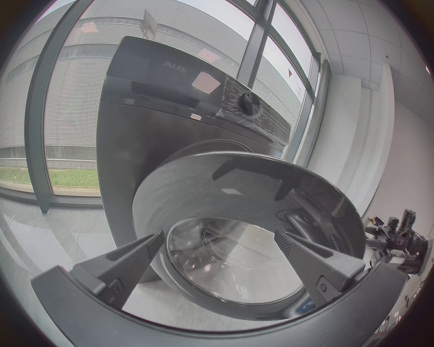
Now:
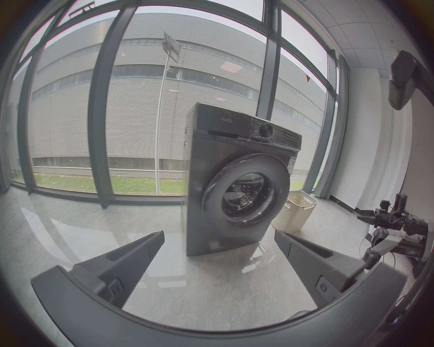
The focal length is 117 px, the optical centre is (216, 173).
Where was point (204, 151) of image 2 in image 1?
[122, 129]
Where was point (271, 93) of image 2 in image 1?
[251, 79]
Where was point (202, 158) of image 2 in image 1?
[119, 144]
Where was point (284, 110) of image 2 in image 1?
hidden
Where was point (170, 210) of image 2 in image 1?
hidden
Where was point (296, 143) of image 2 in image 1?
[285, 134]
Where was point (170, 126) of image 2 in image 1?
hidden
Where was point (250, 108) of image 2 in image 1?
hidden
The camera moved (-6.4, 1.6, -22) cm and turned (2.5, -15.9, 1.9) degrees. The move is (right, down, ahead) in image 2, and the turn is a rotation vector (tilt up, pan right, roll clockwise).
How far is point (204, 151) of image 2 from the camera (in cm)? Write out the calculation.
Same point in image 1: (122, 129)
Lens distortion: too large to triangulate
Depth by eye ≈ 41.5 cm
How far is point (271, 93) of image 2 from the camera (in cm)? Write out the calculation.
Same point in image 1: (251, 79)
Lens distortion: too large to triangulate
Depth by eye ≈ 91.1 cm
